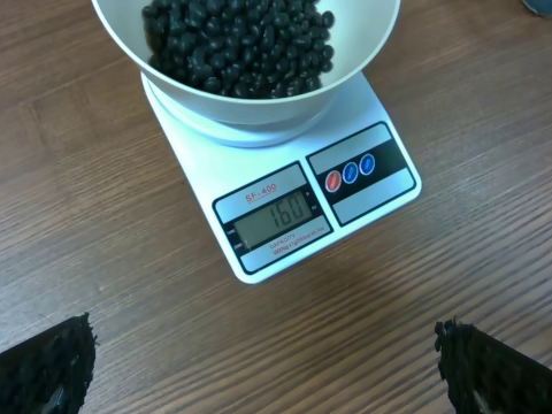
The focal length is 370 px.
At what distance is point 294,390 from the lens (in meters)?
0.25

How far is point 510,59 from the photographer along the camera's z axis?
0.33 m

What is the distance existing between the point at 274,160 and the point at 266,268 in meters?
0.07

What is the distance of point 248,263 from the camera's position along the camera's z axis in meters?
0.25

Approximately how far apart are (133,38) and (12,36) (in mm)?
134

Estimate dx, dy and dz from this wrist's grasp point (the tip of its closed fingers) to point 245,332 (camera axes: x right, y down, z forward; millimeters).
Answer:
(-20, 52, 158)

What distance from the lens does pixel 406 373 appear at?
25.9cm

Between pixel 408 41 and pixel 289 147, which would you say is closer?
pixel 289 147

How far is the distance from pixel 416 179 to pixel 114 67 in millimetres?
244

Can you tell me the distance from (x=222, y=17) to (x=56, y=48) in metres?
0.14

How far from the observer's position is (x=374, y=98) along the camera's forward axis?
27.6cm

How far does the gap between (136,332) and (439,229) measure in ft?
0.76

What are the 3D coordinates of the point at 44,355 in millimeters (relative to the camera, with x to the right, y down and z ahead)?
(-47, 30, 74)

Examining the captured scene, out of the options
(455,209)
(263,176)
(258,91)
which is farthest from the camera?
(455,209)

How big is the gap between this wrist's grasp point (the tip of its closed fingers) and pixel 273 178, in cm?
16.9

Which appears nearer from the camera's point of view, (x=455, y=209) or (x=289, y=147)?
(x=289, y=147)

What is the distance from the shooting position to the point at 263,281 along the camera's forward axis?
0.26 m

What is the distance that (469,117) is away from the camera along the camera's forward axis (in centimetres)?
31.0

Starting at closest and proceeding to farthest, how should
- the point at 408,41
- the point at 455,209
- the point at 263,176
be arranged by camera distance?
1. the point at 263,176
2. the point at 455,209
3. the point at 408,41

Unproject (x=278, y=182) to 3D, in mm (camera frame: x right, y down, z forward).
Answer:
(2, -17, 256)

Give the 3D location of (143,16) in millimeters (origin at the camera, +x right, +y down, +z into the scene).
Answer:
(-84, -121, 236)

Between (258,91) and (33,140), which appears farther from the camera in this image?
(33,140)

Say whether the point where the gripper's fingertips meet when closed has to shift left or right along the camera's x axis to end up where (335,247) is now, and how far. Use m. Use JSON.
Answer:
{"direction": "right", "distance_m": 0.044}

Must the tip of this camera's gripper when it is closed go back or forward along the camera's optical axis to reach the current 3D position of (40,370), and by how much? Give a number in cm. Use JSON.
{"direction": "back", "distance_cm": 2.1}

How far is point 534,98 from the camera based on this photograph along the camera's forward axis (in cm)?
32.1

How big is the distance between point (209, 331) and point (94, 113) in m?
0.18

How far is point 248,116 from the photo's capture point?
0.20m
